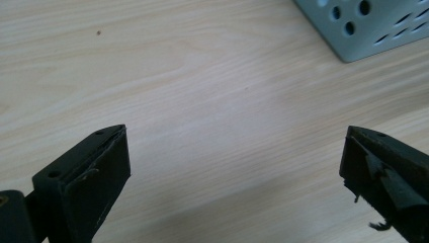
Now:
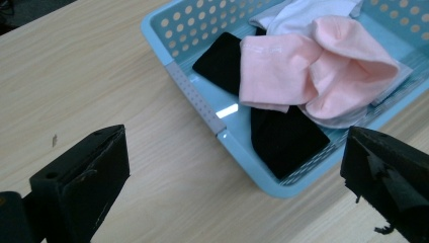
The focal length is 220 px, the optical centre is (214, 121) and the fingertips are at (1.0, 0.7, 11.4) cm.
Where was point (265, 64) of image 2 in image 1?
out of view
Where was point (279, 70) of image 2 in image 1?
out of view
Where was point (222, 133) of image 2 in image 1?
out of view
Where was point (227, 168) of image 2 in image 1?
[293, 29]
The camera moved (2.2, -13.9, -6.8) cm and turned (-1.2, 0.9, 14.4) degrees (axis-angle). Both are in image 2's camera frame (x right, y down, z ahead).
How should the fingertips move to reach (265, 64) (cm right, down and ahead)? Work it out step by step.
In image 1: out of view, so can't triangulate
Depth by eye ≈ 23.6 cm
Right of the camera = (x - centre x) × depth / focal length = (265 - 214) × 23.6 / 220 = 5.5 cm
Down from the camera = (y - centre y) × depth / focal length = (64 - 121) × 23.6 / 220 = -6.1 cm
Offset = (right, down, depth) - fingertips = (5.5, -6.1, 23.6) - (1.0, 0.7, 11.4) = (4.5, -6.8, 12.2) cm
Is that point where the fingertips would close? no
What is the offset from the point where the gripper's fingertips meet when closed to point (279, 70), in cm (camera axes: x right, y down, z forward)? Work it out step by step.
In image 1: out of view, so can't triangulate
Depth by eye ≈ 23.3 cm
Right of the camera = (x - centre x) × depth / focal length = (279 - 214) × 23.3 / 220 = 6.9 cm
Down from the camera = (y - centre y) × depth / focal length = (70 - 121) × 23.3 / 220 = -5.4 cm
Offset = (right, down, depth) - fingertips = (6.9, -5.4, 23.3) - (1.0, 0.7, 11.4) = (5.9, -6.1, 11.9) cm
Is that point where the fingertips would close? no
